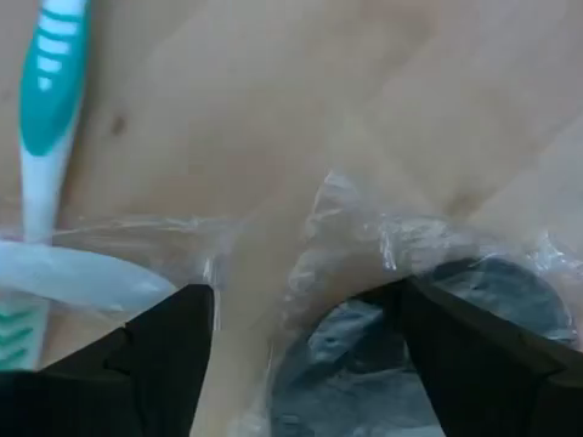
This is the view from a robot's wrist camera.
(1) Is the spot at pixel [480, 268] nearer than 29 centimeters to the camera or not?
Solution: Yes.
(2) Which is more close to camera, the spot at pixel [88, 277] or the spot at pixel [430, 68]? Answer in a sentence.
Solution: The spot at pixel [88, 277] is nearer.
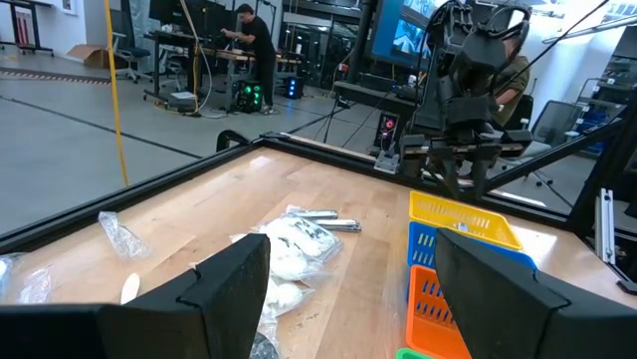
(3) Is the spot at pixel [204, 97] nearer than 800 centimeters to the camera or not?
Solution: Yes.
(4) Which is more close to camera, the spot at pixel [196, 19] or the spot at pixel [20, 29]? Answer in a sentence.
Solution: The spot at pixel [196, 19] is nearer.
